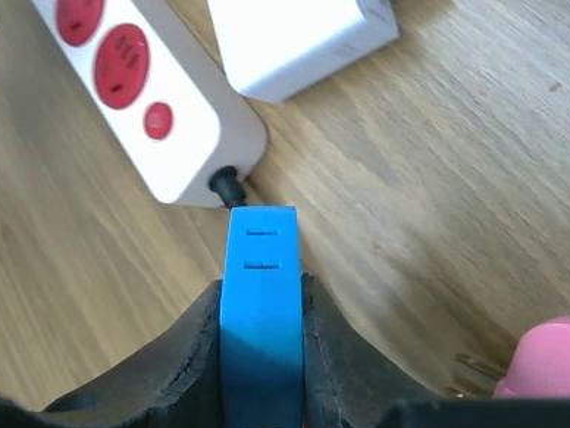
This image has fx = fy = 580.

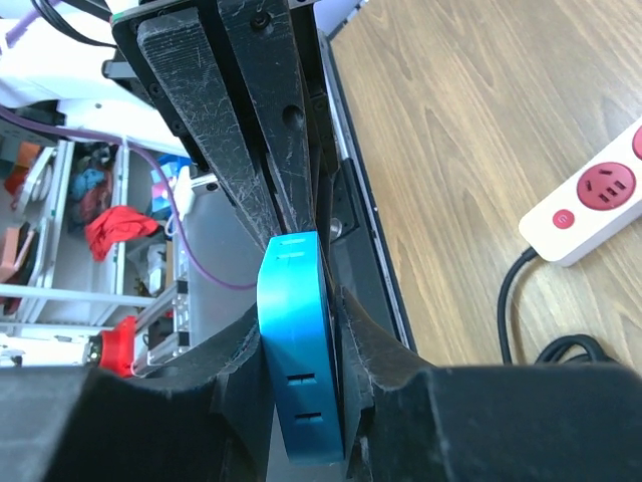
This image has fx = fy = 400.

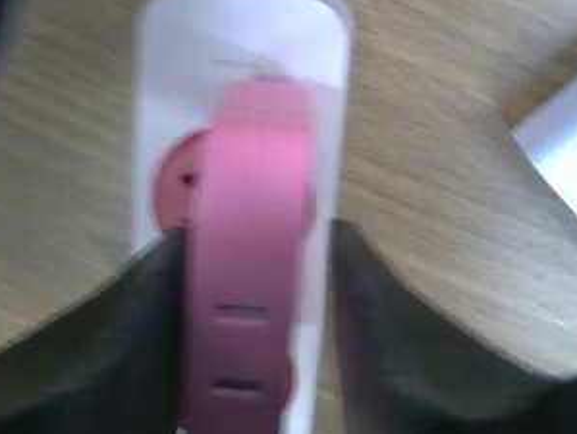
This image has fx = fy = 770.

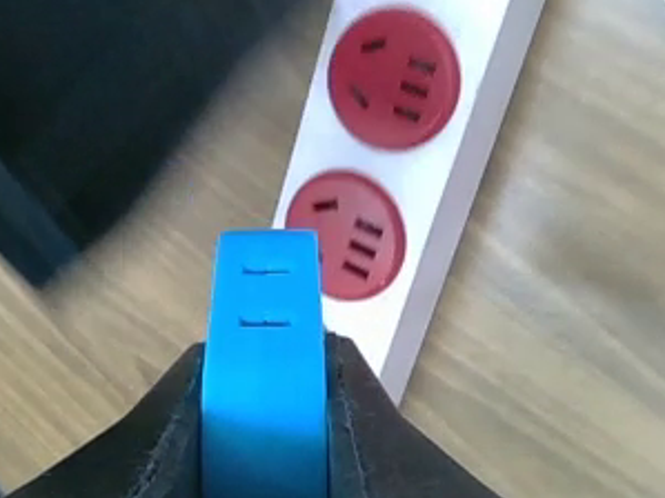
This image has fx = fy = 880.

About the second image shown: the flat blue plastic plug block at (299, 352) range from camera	10 cm.
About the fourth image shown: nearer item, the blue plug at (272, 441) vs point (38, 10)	The blue plug at (272, 441).
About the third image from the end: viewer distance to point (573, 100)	34 cm.
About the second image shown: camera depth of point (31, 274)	162 cm.
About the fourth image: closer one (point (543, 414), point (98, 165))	Point (98, 165).
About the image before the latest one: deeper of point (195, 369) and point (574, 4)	Point (574, 4).
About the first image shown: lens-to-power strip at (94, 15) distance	26 cm.
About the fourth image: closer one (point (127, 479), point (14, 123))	Point (127, 479).
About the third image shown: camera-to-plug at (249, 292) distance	11 cm.
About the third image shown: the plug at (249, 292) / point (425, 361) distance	4 cm.
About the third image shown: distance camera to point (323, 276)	19 cm.
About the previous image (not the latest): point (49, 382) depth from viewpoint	8 cm.
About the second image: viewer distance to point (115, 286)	182 cm.
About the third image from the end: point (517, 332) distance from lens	34 cm.
